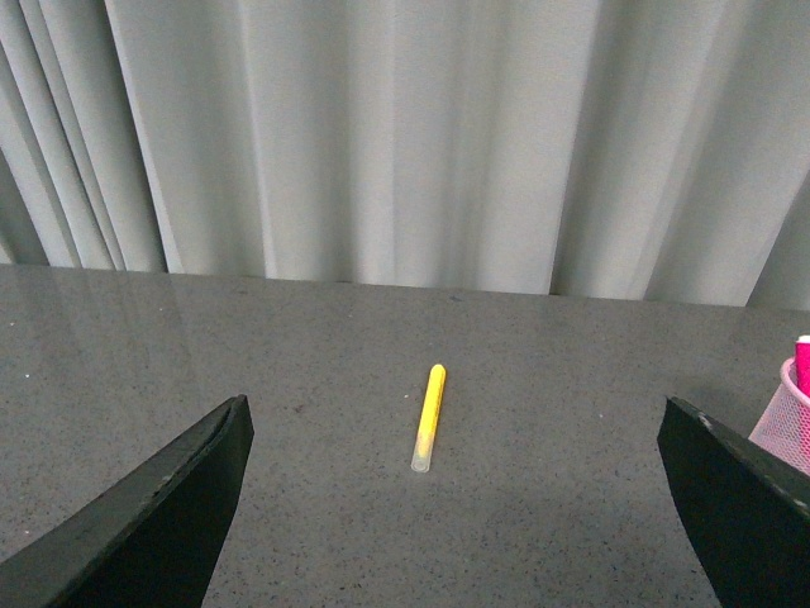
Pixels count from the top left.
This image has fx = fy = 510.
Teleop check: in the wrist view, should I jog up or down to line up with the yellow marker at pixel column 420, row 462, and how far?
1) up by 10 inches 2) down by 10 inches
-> 2
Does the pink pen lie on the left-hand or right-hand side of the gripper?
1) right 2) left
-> 1
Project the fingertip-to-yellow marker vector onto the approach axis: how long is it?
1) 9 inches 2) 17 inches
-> 1
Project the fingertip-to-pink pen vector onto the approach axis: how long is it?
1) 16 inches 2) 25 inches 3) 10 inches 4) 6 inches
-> 3
